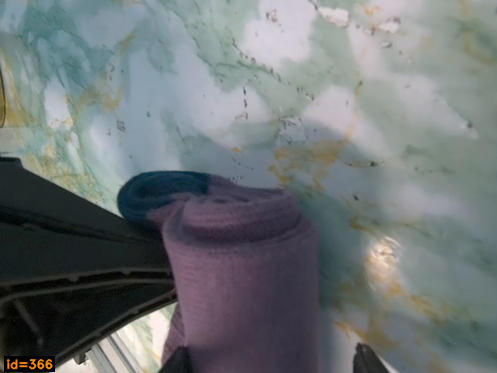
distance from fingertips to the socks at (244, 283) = 33 mm
